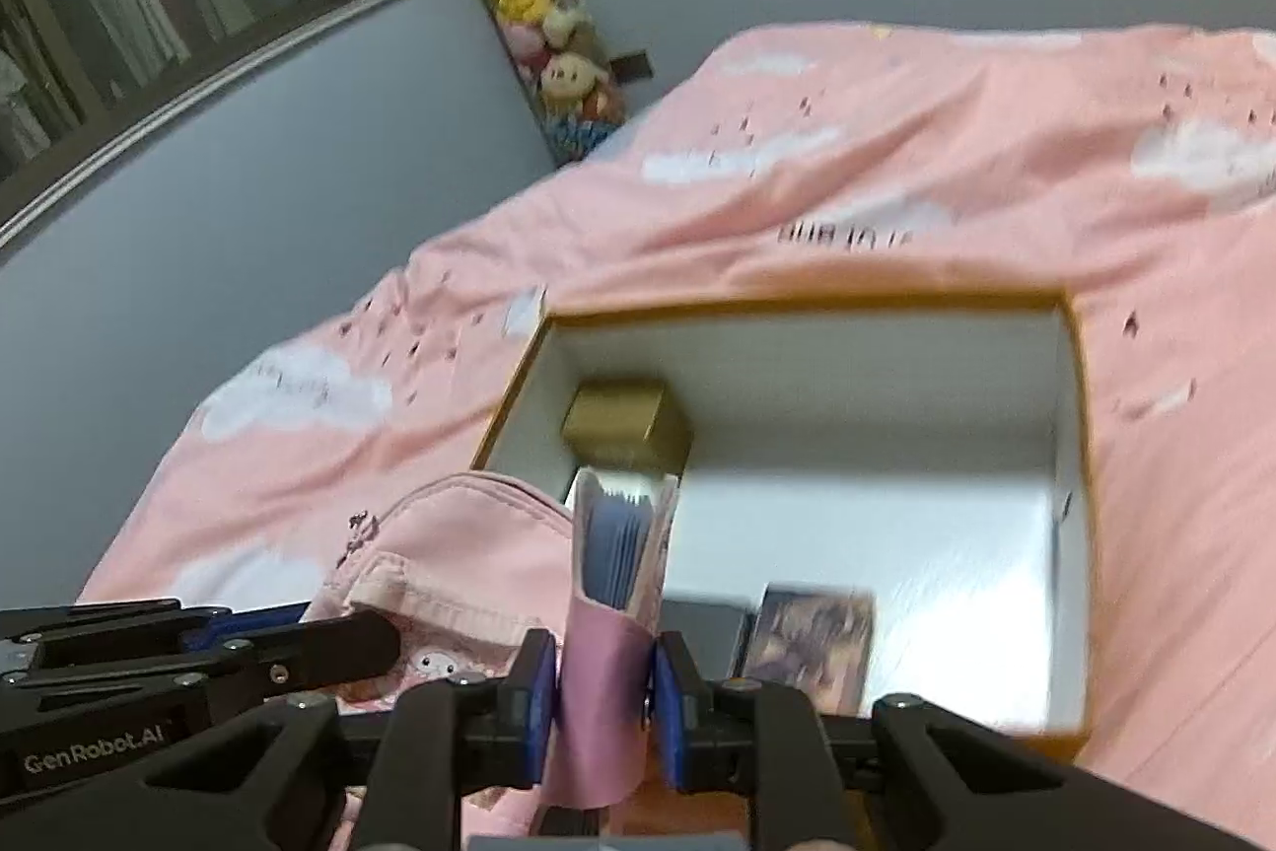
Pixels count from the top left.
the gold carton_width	8.4 cm
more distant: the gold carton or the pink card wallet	The gold carton
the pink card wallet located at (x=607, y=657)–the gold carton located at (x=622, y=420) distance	32.4 cm
